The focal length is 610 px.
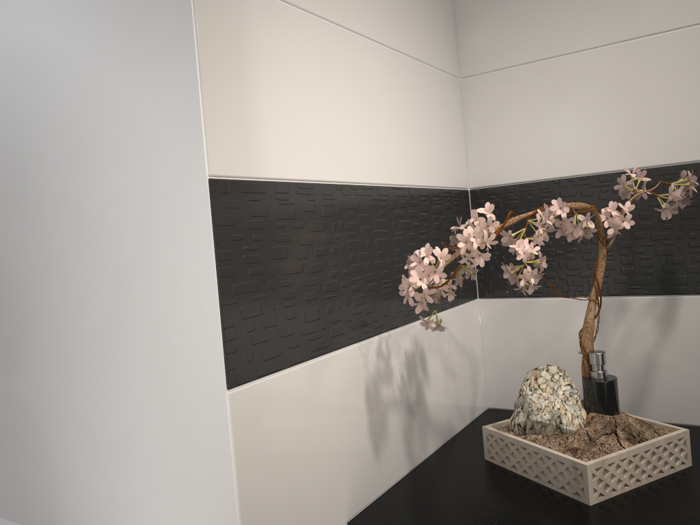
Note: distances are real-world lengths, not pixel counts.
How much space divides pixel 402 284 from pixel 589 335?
0.42 metres

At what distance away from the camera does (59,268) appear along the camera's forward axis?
976mm

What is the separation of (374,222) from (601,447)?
21.8 inches

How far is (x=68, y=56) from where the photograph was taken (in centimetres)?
93

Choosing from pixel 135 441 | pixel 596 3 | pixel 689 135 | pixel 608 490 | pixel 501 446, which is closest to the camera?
pixel 135 441

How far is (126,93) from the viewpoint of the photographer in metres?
0.86

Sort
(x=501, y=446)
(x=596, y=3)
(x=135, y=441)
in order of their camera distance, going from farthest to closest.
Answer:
1. (x=596, y=3)
2. (x=501, y=446)
3. (x=135, y=441)

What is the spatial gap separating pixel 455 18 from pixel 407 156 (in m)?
0.50

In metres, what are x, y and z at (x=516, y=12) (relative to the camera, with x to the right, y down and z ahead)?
(0.40, -0.55, 1.45)

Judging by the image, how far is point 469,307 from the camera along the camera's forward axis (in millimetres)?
1484

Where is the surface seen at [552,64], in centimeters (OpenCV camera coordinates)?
(47, -41, 141)

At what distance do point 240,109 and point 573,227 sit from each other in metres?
0.64

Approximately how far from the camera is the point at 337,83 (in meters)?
1.05

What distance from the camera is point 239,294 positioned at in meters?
0.82

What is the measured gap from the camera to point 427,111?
136 cm

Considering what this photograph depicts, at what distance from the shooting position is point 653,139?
1304 mm

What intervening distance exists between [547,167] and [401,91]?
420mm

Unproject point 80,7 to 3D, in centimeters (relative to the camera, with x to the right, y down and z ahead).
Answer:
(-40, -35, 91)

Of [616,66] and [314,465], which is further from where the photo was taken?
[616,66]

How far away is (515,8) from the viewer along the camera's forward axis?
1.45m

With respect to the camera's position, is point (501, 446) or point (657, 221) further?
point (657, 221)

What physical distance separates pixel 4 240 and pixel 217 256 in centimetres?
51

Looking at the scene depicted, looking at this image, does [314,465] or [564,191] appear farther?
[564,191]
